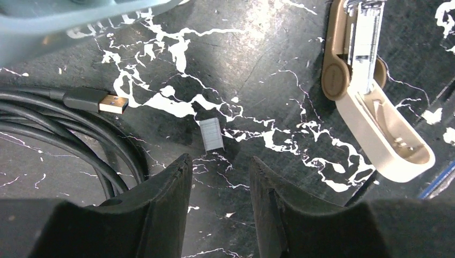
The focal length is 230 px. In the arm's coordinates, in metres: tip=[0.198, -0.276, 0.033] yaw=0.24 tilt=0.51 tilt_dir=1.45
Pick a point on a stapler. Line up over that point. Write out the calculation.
Stapler: at (398, 152)
Going straight down, the gripper lands at: (215, 147)
Gap right in the picture ≈ 0.080 m
Gap up in the picture ≈ 0.021 m (measured in the arm's xy plane; from this camera angle, the point appears below the landing spot)
Picture right, in the arm's axes = (cos(yaw), sin(yaw)) = (cos(0.24), sin(0.24)) = (0.971, 0.238)
Picture up, in the arm's axes = (-sin(yaw), cos(yaw)) = (-0.238, 0.971)
Move = gap right · picture right + gap up · picture up = 0.080 · (0.971, 0.238) + 0.021 · (-0.238, 0.971) = (0.073, 0.039) m
Goal = tip + move = (0.198, -0.276) + (0.073, 0.039) = (0.271, -0.237) m
Distance to move = √(0.073² + 0.039²) = 0.083 m
Lined up already (within 0.02 m)? 0.083 ≥ 0.02, so no
